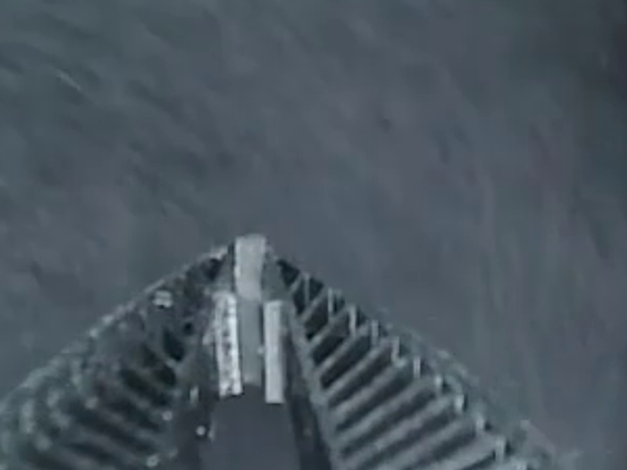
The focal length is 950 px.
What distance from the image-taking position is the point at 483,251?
146 mm

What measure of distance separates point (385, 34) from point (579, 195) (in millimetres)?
39

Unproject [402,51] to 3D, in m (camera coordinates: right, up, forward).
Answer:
(0.013, 0.026, 0.132)

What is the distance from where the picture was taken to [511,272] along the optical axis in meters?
0.148

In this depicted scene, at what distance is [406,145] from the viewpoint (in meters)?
0.138

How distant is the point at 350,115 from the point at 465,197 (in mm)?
22

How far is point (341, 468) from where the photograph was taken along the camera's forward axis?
0.096 meters

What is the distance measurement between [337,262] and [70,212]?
42 mm

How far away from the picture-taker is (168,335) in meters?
0.116

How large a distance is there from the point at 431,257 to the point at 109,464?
0.066m

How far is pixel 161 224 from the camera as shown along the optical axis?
0.147 m

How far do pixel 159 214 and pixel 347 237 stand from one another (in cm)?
2.9

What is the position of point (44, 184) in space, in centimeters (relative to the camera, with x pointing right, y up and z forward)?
(-4.1, 0.8, 14.6)

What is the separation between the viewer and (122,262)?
15.0 cm

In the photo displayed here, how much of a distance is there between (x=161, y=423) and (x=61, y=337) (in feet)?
0.195

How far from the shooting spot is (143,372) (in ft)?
0.357

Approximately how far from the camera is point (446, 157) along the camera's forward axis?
0.139 meters

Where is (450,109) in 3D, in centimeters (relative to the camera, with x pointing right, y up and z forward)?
(2.0, 1.8, 13.6)
